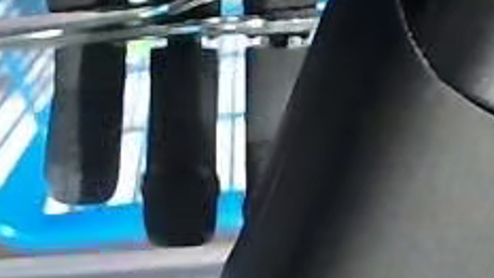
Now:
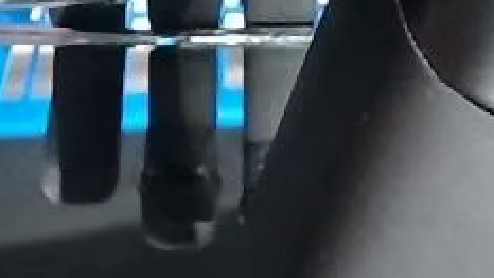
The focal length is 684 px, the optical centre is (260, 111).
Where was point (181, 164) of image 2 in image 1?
moved
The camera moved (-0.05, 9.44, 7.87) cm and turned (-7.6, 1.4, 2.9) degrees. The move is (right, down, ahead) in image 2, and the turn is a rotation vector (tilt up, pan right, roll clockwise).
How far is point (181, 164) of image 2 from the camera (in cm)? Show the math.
In image 1: it moved, so can't triangulate
Estimated depth ≈ 16.2 cm
